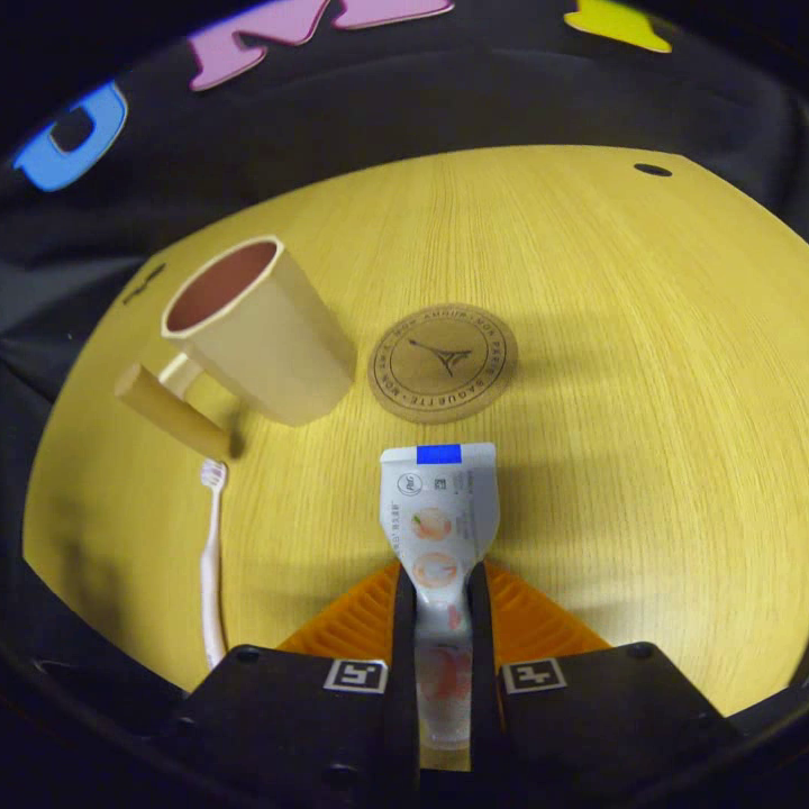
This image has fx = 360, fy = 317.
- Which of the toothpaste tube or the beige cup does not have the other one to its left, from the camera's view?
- The beige cup.
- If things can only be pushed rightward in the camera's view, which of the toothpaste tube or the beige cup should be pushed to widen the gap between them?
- The toothpaste tube.
